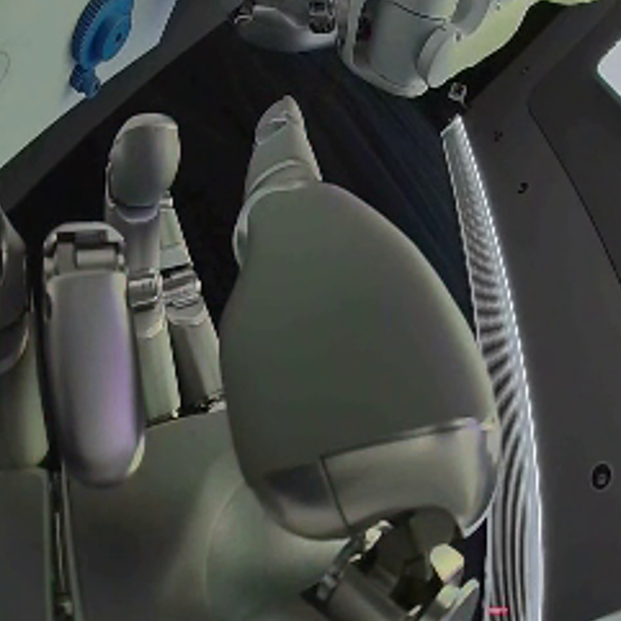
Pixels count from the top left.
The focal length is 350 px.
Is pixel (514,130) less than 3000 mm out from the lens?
Yep
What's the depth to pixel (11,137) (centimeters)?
17.1
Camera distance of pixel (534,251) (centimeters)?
175.9
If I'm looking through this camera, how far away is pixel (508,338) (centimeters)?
171.4
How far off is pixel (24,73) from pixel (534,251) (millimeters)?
2163
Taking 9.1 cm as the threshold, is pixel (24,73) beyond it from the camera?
Yep
